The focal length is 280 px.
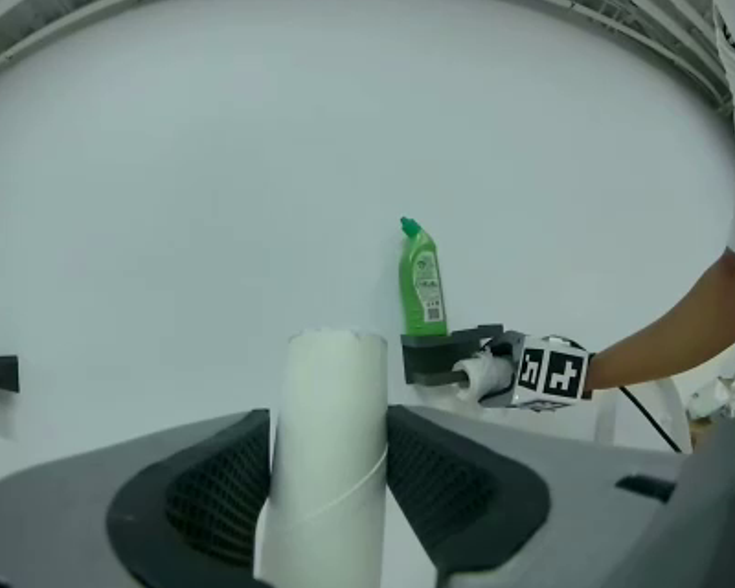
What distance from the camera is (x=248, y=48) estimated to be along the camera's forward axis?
0.598 m

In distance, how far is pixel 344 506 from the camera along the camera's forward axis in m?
0.092

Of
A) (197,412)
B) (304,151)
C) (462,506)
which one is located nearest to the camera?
(462,506)

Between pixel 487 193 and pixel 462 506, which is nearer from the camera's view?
pixel 462 506

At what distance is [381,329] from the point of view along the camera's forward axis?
1.796 feet

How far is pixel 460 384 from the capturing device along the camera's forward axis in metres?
0.488

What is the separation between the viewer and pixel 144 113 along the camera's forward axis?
20.56 inches

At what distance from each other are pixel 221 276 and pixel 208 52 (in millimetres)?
730

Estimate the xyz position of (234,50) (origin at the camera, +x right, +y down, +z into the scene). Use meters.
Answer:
(-0.374, -0.733, 0.590)

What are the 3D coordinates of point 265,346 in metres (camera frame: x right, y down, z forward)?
(-0.195, 0.104, 0.507)

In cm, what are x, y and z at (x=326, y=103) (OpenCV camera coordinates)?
(-9.2, -47.8, 59.9)

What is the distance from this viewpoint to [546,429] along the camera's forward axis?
0.573m

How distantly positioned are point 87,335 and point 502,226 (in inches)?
39.20

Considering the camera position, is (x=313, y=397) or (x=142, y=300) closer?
(x=313, y=397)

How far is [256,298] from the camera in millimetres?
515

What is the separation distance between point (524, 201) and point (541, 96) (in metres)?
0.465

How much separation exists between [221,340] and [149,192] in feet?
1.317

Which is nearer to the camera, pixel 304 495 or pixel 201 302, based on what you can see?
pixel 304 495

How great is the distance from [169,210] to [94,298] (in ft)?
0.907

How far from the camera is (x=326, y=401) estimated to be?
10.3cm

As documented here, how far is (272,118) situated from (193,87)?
0.939 feet

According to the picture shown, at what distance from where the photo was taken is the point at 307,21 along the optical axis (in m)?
0.645

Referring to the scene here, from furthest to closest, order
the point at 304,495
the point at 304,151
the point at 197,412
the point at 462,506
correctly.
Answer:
the point at 304,151 > the point at 197,412 > the point at 304,495 > the point at 462,506
